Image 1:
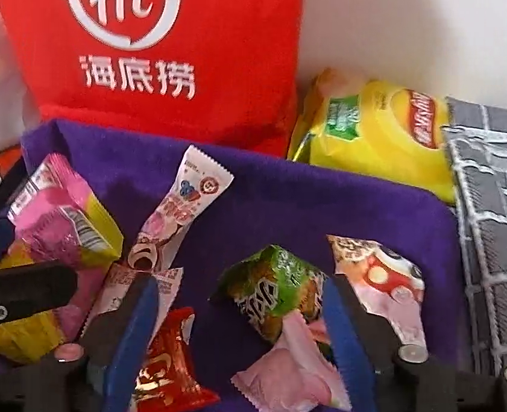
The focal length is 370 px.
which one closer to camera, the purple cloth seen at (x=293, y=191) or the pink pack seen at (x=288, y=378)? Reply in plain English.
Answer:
The pink pack is closer to the camera.
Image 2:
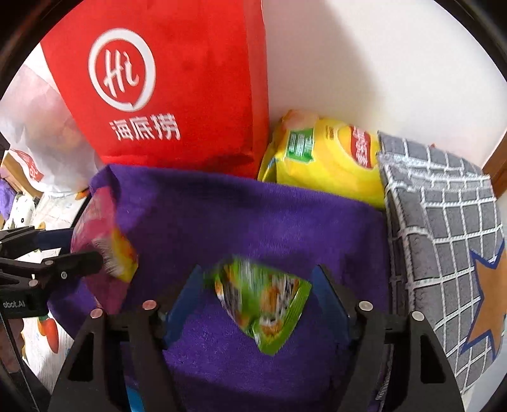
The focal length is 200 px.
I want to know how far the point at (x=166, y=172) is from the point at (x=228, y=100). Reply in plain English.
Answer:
Somewhere around 111 mm.
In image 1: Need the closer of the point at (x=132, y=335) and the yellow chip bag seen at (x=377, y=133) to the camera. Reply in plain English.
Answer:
It looks like the point at (x=132, y=335) is nearer.
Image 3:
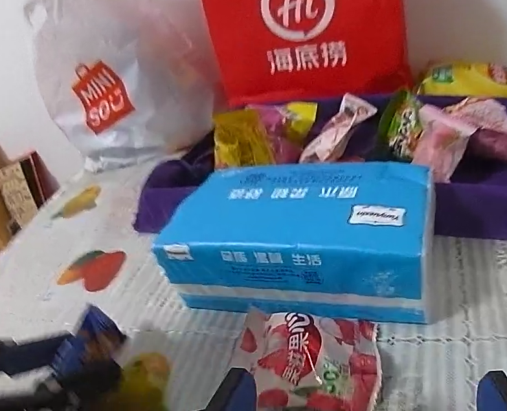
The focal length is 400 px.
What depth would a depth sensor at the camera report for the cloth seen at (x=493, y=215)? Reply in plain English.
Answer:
I'd say 223 mm.
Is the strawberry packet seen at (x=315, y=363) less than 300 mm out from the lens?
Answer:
Yes.
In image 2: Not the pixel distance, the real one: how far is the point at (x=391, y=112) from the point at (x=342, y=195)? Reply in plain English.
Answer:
Straight line: 152 mm.
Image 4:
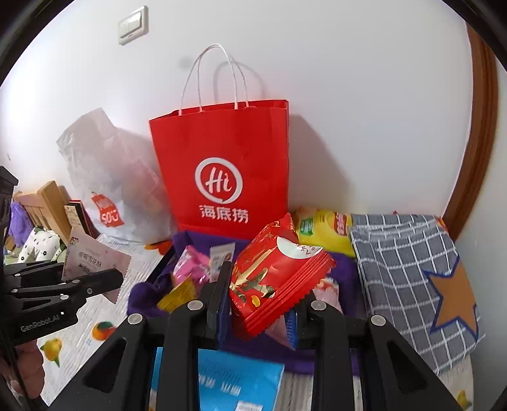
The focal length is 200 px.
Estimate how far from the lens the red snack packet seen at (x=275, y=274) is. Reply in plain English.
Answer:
80 mm or so.
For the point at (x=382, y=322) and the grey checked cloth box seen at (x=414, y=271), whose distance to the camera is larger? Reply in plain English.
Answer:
The grey checked cloth box seen at (x=414, y=271) lies farther out.
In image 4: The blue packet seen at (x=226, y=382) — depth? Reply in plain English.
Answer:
The blue packet seen at (x=226, y=382) sits about 144 mm away.
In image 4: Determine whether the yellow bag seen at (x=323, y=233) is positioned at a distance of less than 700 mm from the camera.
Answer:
Yes.
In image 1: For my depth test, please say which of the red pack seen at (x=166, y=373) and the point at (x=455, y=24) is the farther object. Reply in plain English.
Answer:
It's the point at (x=455, y=24).
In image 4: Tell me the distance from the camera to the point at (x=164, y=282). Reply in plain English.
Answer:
I'd say 314 mm.
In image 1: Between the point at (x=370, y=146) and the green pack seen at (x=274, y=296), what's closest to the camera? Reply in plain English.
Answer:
Closer: the green pack seen at (x=274, y=296)
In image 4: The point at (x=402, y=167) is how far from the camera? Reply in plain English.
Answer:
Estimated at 341 mm.
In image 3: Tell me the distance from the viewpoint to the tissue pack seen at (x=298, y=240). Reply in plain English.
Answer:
192 mm, roughly.
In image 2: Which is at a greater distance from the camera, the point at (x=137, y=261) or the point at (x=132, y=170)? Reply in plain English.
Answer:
The point at (x=132, y=170) is further.
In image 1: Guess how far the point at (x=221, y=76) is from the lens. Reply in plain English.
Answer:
About 227 mm from the camera.
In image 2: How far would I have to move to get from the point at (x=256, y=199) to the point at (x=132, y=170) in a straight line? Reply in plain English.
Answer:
About 156 mm, straight-line.
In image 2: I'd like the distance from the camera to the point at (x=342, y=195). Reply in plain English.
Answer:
It's roughly 180 mm from the lens.
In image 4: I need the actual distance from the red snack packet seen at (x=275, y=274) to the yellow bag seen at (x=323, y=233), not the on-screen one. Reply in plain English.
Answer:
~312 mm
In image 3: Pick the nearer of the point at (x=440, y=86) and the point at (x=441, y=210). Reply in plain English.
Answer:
Should be the point at (x=441, y=210).
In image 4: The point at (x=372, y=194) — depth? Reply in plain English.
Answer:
It's about 390 mm away.
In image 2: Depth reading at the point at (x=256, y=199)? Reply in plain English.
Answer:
182 mm from the camera.
